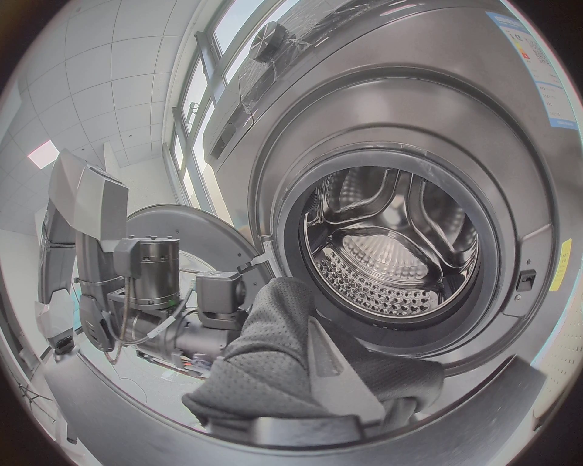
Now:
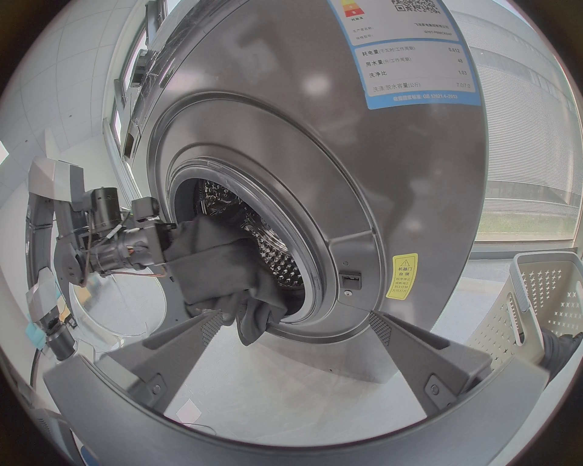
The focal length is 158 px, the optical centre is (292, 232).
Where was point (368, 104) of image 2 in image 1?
moved
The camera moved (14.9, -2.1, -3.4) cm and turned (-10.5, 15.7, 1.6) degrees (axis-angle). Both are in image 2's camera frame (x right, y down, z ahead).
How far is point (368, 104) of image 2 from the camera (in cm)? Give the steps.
Match in image 1: it moved, so can't triangulate
Depth by eye ≈ 6.4 cm
